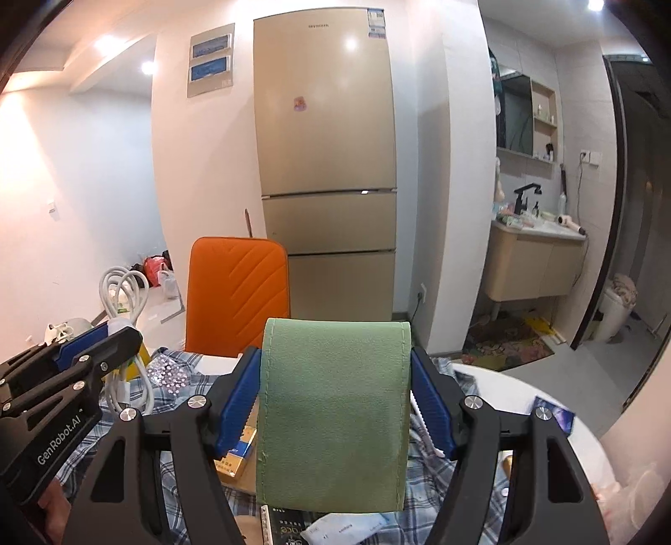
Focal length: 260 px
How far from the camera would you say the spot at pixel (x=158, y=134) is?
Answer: 3.9 feet
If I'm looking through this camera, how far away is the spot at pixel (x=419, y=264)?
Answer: 4.8 feet
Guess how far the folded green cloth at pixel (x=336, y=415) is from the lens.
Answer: 0.3 feet
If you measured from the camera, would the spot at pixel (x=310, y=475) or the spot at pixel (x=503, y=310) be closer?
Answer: the spot at pixel (x=310, y=475)
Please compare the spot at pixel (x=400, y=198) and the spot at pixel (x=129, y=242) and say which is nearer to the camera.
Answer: the spot at pixel (x=400, y=198)
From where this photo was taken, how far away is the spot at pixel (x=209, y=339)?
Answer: 2.3 feet
